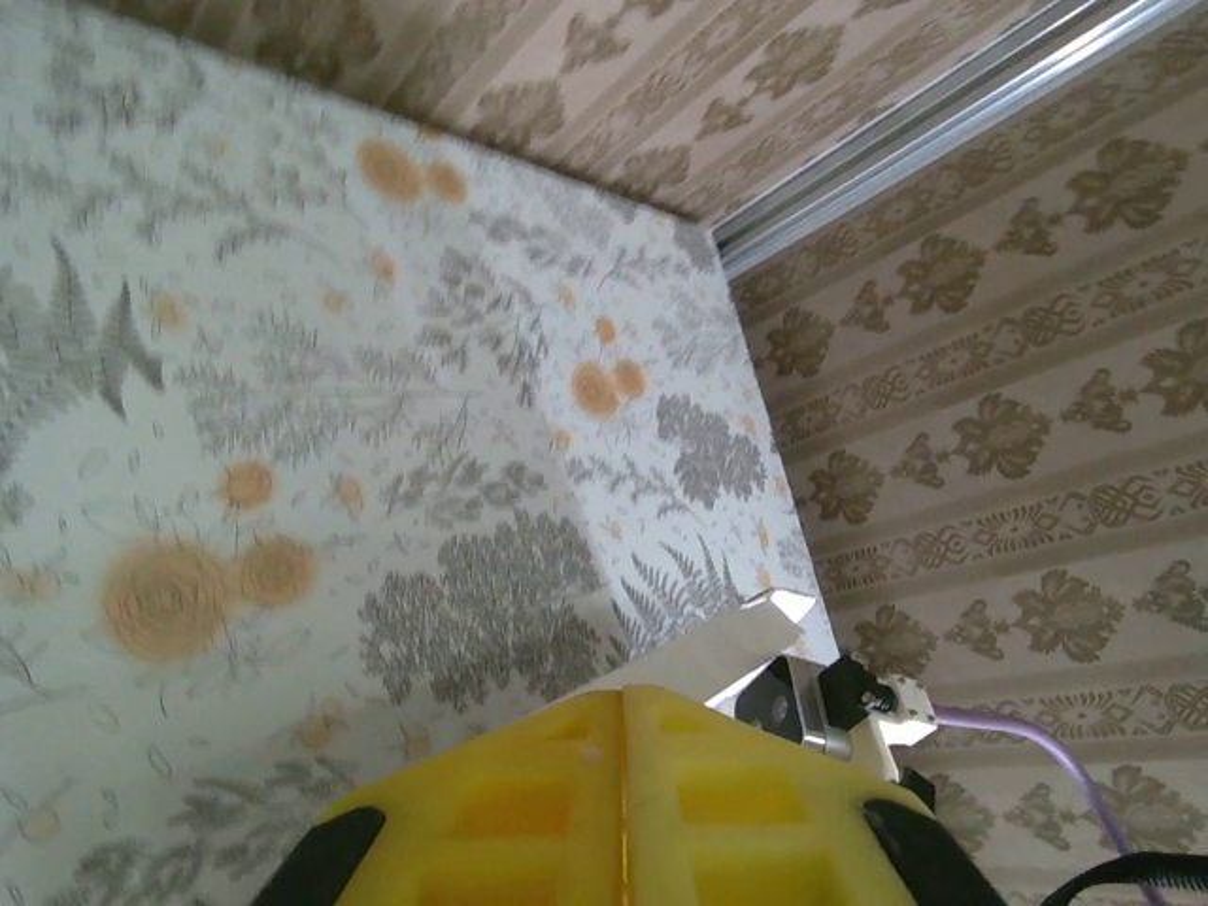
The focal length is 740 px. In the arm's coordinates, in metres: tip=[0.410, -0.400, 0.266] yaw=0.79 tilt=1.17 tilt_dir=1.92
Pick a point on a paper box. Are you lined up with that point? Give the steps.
Paper box: at (755, 633)
Going straight down, the gripper lands at: (112, 822)
Offset right in the image ≈ 0.191 m
Offset up in the image ≈ 0.075 m
Image right, in the arm's axes = (cos(yaw), sin(yaw)) = (cos(0.79), sin(0.79)) = (0.704, 0.710)
Image up, in the arm's axes = (-sin(yaw), cos(yaw)) = (-0.710, 0.704)
Move = offset right · image right + offset up · image up = 0.191 · (0.704, 0.710) + 0.075 · (-0.710, 0.704) = (0.081, 0.188) m
New position = tip + move = (0.410, -0.400) + (0.081, 0.188) = (0.491, -0.212) m
Length of the move = √(0.081² + 0.188²) = 0.205 m
Lined up (within 0.02 m)? 0.205 ≥ 0.02, so no
